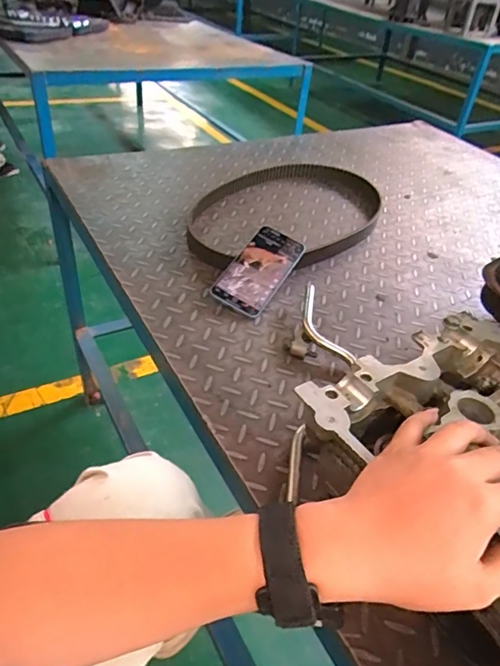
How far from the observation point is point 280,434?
50.6 cm

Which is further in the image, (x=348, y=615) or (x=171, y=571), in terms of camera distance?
(x=348, y=615)

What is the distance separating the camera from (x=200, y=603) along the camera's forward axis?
26.9cm

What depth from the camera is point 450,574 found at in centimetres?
25.5

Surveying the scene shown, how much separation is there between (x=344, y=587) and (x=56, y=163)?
2.809 feet

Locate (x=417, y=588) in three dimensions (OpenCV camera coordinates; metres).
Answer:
(0.091, 0.139, 0.259)

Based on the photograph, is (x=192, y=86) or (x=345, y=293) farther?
(x=192, y=86)

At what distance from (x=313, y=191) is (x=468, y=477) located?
72.9 centimetres

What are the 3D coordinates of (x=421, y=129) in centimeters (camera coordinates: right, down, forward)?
(41.3, -49.2, 115.2)

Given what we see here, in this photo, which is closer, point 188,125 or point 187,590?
point 187,590

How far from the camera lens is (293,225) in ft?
2.67

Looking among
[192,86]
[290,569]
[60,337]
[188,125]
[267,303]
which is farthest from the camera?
[188,125]

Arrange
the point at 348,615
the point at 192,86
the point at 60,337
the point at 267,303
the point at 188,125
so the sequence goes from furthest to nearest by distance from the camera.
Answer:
the point at 188,125 → the point at 192,86 → the point at 60,337 → the point at 267,303 → the point at 348,615

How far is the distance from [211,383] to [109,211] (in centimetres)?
39.5

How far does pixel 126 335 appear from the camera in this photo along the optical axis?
1450 millimetres

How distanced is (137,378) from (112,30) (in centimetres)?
113.3

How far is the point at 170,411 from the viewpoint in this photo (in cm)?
131.5

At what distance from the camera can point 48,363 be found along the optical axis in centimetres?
138.7

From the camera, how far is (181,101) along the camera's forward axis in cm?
239.8

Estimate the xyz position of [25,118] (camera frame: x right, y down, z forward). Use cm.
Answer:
(-114.7, -109.8, 244.3)

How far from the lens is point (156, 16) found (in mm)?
1785

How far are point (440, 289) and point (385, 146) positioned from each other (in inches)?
19.76

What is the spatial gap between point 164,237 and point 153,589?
22.31 inches
